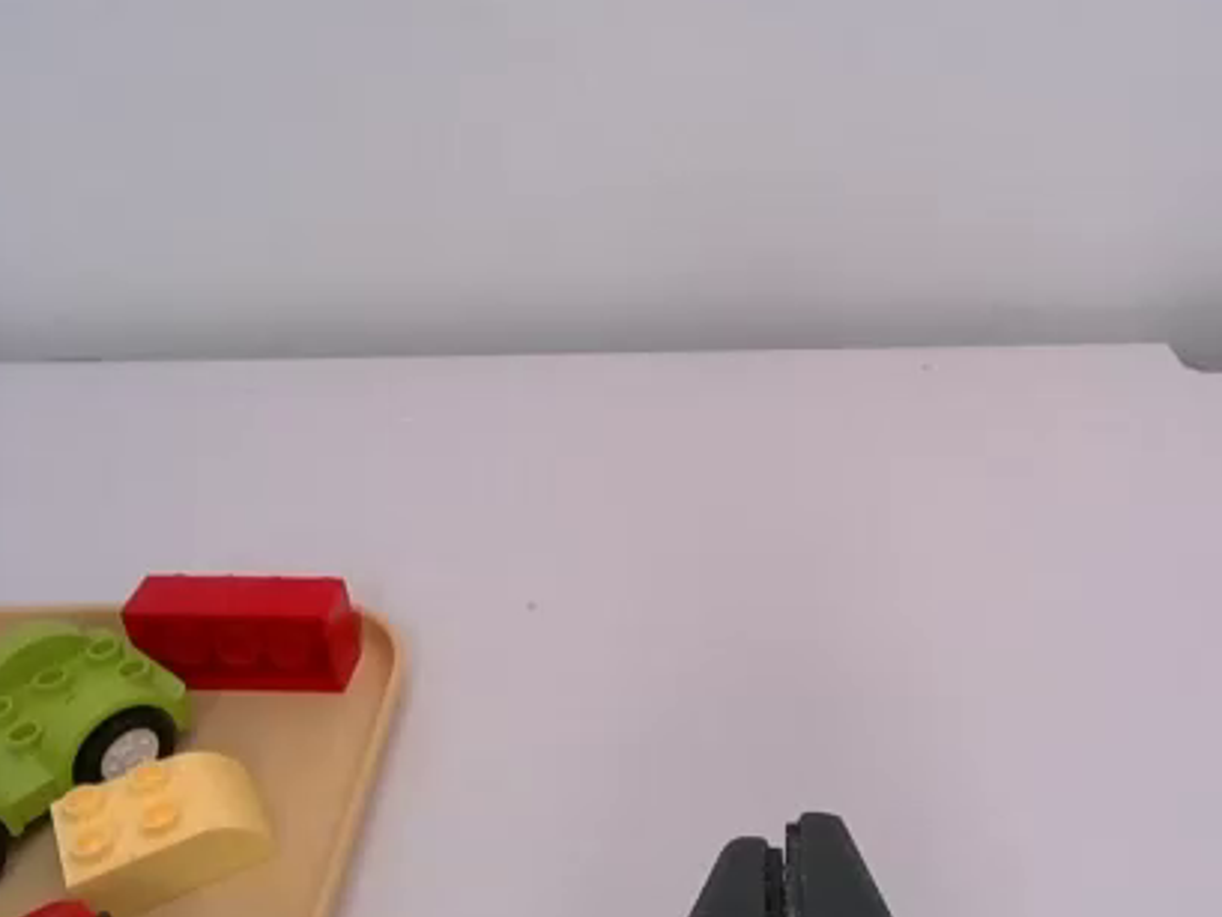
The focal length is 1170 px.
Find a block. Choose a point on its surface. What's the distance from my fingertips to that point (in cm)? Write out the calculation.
Where the fingertips would meet: pixel (778, 891), depth: about 9.5 cm
Block: pixel (159, 831), depth: about 29.7 cm
Ahead = object depth - fingertip depth = 29.7 - 9.5 = 20.2 cm
Right of the fingertips: about -15.8 cm
Down from the fingertips: about 5.9 cm
Distance = sqrt(ahead^2 + right^2 + down^2) = sqrt(20.2^2 + (-15.8)^2 + 5.9^2) = 26.3 cm
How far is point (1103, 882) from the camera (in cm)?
31.3
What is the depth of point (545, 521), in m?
0.45
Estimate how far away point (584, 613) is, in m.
0.40
